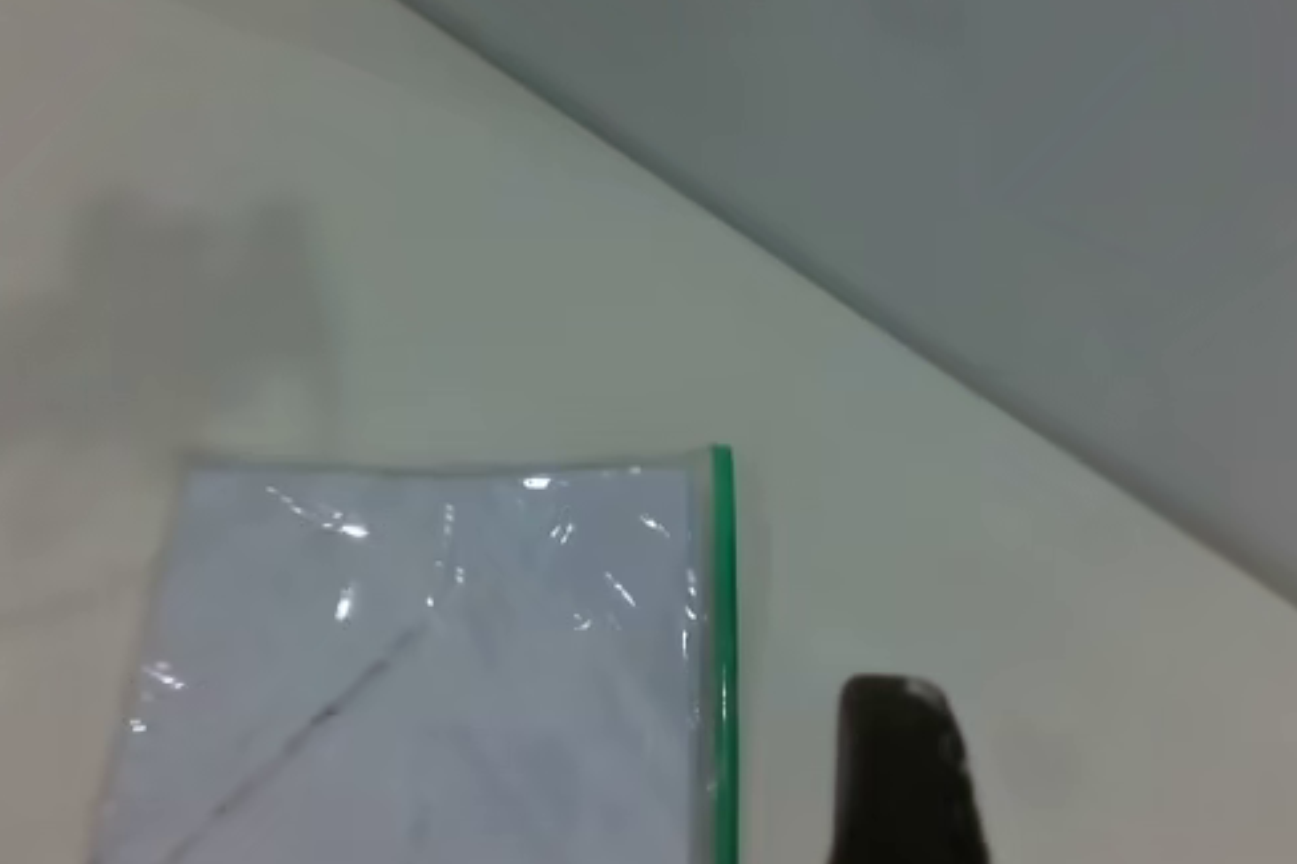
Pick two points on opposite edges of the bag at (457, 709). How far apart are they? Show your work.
Actual size ≈ 23.2 cm
Edge pixels: (128, 709), (732, 709)
Apparent size = 732 - 128 = 604 px
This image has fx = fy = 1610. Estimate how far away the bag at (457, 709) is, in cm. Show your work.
Distance = focal length · actual size / apparent size = 1610 · 23.2 / 604 = 61.8 cm
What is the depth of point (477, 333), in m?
0.74
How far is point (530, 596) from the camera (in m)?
0.66
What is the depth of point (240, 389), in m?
0.71
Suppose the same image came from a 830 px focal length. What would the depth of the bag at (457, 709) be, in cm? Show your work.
Distance = focal length · actual size / apparent size = 830 · 23.2 / 604 = 31.9 cm
